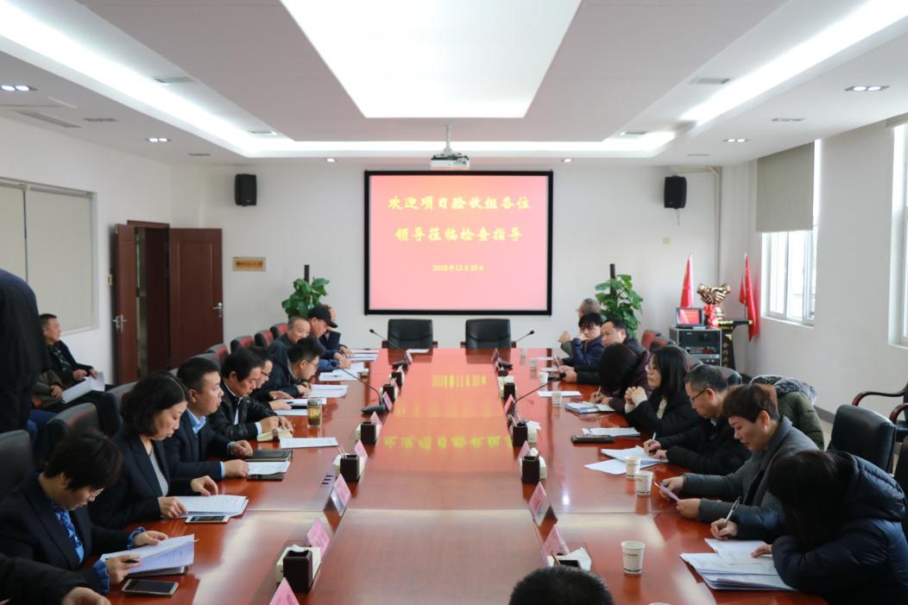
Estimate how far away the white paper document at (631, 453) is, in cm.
360.0
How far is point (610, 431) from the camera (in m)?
4.086
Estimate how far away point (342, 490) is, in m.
2.859
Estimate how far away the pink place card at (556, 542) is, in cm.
225.8
